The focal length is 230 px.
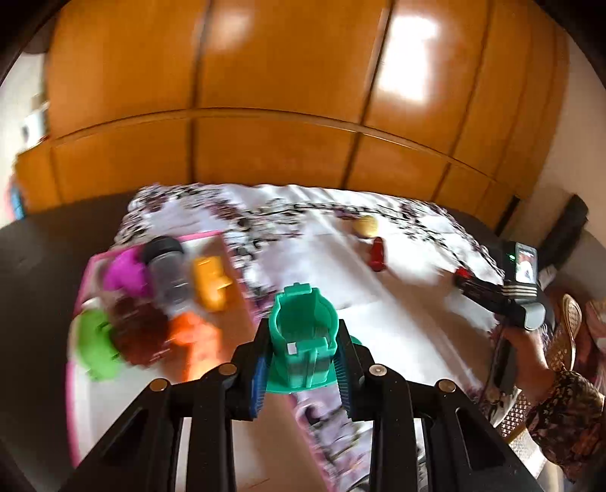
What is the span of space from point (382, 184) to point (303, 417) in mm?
633

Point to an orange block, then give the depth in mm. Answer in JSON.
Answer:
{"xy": [210, 282], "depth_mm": 220}

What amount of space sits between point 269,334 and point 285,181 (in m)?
0.502

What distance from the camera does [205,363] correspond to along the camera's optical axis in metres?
0.165

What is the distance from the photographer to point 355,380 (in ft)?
0.229

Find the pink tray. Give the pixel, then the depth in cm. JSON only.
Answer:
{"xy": [222, 250], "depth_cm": 26.2}

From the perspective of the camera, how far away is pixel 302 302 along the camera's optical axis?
109 mm

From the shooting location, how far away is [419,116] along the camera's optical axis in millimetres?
489

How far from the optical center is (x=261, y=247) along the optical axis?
1.056 ft

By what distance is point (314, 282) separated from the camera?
0.288 m

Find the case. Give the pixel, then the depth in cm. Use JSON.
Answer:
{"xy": [377, 253], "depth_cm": 34.0}

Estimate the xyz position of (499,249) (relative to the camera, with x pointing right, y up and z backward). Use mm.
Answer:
(655, 50, -562)

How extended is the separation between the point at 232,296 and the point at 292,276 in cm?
8.6

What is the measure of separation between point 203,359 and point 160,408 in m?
0.127

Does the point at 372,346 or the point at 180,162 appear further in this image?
the point at 180,162

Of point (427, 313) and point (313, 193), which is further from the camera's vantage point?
point (313, 193)

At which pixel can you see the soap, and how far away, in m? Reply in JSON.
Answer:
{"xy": [365, 226], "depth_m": 0.384}

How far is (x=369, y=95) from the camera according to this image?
42.8cm

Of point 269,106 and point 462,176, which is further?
point 462,176

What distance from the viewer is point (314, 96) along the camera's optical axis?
1.335 feet

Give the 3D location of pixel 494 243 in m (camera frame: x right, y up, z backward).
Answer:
(0.657, 0.071, -0.584)
